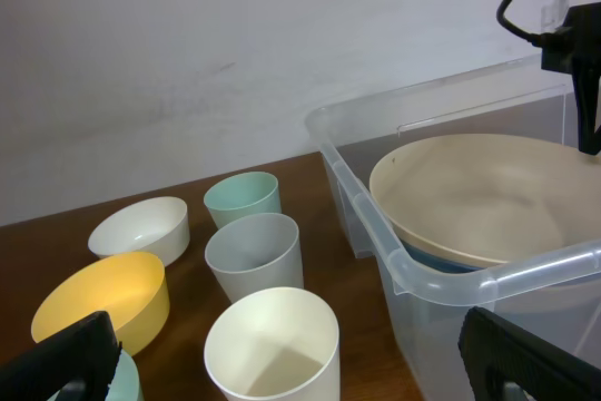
Among the teal cup and the container near (570, 293), the end effector's fingertips are closer to the container.
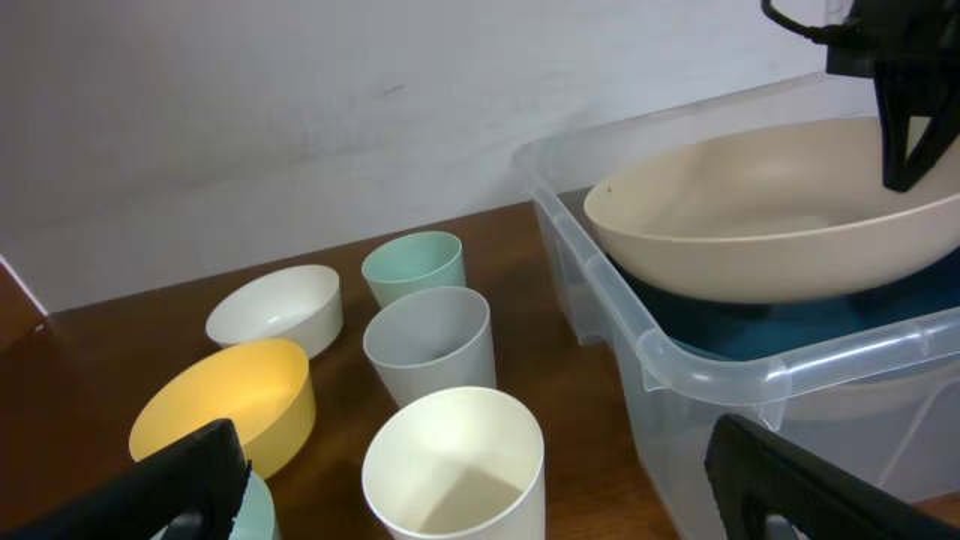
Among the container near (855, 395) and the teal cup, the end effector's fingertips are closer to the container.
